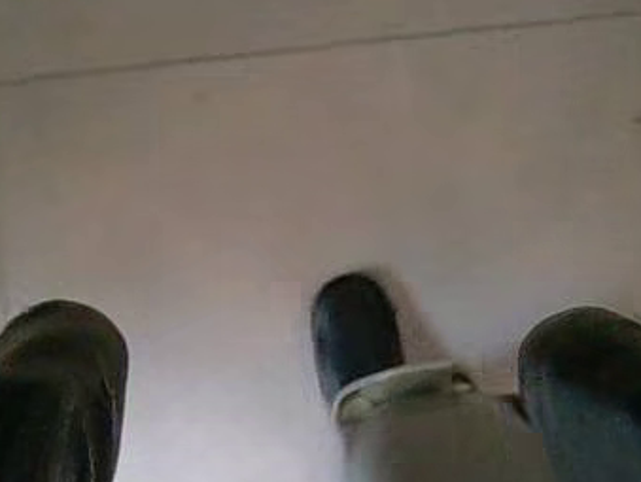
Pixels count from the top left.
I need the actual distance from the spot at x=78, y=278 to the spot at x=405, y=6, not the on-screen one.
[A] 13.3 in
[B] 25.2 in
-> A
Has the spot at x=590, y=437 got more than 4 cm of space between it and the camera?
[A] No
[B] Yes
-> B
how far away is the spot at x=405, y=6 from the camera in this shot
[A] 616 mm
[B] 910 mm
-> A
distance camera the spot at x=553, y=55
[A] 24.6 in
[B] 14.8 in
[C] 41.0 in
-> A
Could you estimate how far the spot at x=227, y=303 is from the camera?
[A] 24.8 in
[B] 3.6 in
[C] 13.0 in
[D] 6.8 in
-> A
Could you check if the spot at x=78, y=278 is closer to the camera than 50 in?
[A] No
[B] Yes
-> B
